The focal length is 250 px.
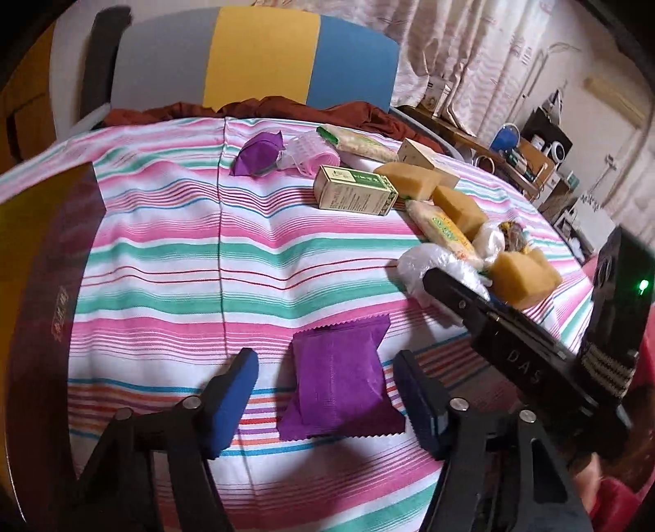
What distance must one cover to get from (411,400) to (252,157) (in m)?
0.238

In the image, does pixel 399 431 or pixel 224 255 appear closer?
pixel 399 431

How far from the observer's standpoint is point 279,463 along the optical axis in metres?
0.092

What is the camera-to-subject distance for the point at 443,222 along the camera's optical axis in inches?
9.01

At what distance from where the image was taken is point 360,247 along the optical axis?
0.195 m

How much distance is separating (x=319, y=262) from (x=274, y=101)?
377 millimetres

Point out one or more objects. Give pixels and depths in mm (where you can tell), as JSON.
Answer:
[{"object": "purple wrapper", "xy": [258, 154], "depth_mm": 214}, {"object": "flat purple packet", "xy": [342, 383], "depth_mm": 103}, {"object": "chair", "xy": [254, 61]}, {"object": "striped tablecloth", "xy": [176, 262], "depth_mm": 143}]

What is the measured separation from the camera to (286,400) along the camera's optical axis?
114mm

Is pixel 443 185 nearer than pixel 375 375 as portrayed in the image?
No

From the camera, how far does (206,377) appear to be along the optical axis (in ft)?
0.350

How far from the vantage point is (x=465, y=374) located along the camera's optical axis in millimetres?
145

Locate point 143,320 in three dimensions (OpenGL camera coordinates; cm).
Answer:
(-10.1, -1.9, -11.2)

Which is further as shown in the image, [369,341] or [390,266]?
[390,266]

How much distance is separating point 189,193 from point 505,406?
0.304 meters

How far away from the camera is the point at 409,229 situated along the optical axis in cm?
23.5

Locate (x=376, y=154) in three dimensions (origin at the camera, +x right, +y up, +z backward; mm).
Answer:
(60, 158, -269)

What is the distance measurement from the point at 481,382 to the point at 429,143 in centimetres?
75.2

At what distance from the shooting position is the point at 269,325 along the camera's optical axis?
140 mm
